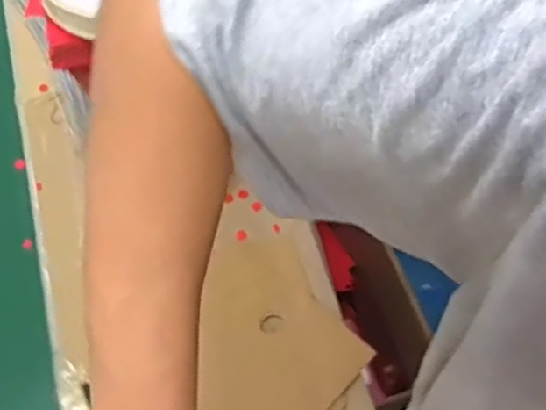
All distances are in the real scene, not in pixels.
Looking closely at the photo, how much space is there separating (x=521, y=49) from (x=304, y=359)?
0.57m

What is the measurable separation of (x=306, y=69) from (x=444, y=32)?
4.7 centimetres

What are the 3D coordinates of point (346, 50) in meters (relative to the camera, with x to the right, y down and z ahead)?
(0.023, -0.050, 0.216)

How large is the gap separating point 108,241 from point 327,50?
123 millimetres

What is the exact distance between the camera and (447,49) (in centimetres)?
19.5

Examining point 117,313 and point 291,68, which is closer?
point 291,68

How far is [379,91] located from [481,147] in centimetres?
3.8

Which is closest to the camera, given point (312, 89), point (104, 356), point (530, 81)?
point (530, 81)

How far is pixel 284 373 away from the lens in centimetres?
70.0

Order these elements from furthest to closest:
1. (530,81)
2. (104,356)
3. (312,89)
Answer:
(104,356) > (312,89) > (530,81)

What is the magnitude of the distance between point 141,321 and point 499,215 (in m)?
0.15

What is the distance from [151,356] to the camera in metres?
0.27

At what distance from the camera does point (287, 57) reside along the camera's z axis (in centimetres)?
22.8

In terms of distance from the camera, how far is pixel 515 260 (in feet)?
0.67

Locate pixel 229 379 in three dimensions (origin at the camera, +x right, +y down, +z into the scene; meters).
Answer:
(-0.049, 0.194, 0.683)

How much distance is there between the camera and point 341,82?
22.1 cm

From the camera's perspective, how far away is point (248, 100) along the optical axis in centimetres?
24.6

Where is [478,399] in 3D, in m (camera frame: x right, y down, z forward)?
(0.098, 0.094, 0.306)

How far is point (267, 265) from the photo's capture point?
0.74 metres

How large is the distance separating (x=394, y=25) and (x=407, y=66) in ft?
0.05

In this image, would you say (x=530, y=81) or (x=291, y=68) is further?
(x=291, y=68)

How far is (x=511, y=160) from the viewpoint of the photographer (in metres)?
0.19
